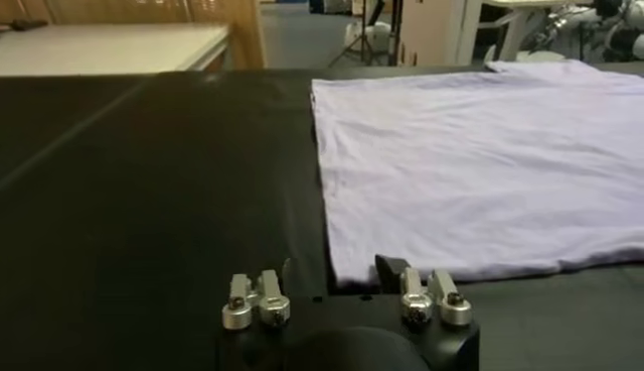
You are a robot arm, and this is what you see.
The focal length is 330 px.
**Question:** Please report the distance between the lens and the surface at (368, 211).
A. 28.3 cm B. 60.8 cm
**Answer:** A

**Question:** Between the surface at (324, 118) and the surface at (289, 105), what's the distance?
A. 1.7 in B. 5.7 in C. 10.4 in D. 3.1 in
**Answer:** D

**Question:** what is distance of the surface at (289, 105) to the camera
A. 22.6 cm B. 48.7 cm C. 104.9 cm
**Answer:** B

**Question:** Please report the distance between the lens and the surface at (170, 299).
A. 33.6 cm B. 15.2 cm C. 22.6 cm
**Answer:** C

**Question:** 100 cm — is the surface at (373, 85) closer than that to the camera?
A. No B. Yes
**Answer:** B

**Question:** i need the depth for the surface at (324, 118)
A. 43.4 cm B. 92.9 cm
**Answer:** A

